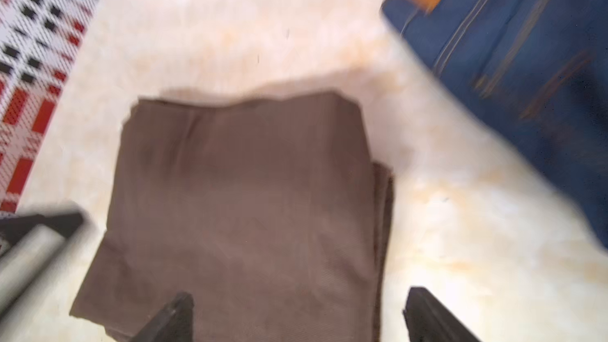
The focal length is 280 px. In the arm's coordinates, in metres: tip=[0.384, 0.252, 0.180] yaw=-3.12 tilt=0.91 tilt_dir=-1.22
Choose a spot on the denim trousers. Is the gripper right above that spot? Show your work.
Denim trousers: pixel (561, 43)
Where the gripper would land: (360, 296)
Offset right in the picture ≈ 0.142 m
Offset up in the picture ≈ 0.139 m
Picture right, in the arm's axes = (cos(yaw), sin(yaw)) = (cos(-3.12), sin(-3.12)) = (-1.000, -0.022)
Picture up, in the arm's axes = (-sin(yaw), cos(yaw)) = (0.022, -1.000)
Move = offset right × picture right + offset up × picture up = 0.142 × (-1.000, -0.022) + 0.139 × (0.022, -1.000) = (-0.139, -0.142) m
New position = tip + move = (0.384, 0.252) + (-0.139, -0.142) = (0.245, 0.110) m
Distance to move = √((-0.139)² + (-0.142)²) = 0.199 m
Lined up (within 0.02 m)? 0.199 ≥ 0.02, so no
